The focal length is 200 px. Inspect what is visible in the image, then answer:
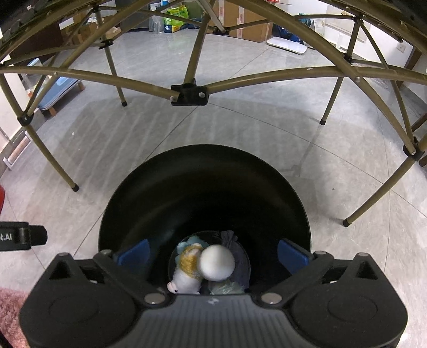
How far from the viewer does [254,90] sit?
770mm

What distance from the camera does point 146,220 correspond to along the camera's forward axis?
275mm

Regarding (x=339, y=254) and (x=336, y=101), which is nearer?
(x=339, y=254)

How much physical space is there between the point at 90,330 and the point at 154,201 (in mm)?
241

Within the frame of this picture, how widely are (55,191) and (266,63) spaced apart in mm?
1208

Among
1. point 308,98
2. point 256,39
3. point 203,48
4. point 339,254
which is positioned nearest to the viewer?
point 339,254

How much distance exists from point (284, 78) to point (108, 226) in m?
0.261

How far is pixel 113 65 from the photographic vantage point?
0.551 m

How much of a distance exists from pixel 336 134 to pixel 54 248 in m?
1.052

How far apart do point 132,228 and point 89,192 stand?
0.386m

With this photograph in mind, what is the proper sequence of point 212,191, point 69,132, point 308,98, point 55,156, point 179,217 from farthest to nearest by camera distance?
point 308,98, point 69,132, point 55,156, point 179,217, point 212,191

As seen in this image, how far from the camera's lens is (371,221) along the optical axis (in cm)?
47.1

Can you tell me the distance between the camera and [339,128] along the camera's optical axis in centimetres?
67.3

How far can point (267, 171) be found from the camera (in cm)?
22.5

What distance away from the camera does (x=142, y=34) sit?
1.413 m

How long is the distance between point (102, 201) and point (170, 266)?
27.5 centimetres

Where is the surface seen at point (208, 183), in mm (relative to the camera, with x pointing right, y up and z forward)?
(-10, 14, 285)

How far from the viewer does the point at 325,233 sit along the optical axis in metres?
0.460

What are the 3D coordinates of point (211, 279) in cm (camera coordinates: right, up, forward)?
(-0.6, -14.2, 30.8)

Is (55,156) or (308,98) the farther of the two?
(308,98)

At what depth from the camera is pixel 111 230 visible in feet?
0.644

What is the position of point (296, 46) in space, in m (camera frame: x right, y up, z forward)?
(0.646, 1.155, 1.150)

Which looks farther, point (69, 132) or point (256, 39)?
point (256, 39)
